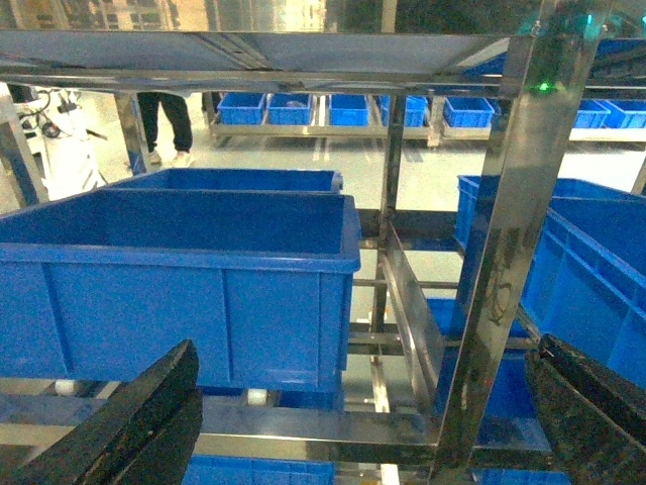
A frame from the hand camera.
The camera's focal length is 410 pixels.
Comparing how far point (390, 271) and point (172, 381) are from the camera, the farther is point (390, 271).
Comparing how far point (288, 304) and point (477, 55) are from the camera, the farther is point (288, 304).
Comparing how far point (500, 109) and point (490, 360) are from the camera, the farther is point (490, 360).
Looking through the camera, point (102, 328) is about 453mm away.
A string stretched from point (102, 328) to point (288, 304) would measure 214mm.
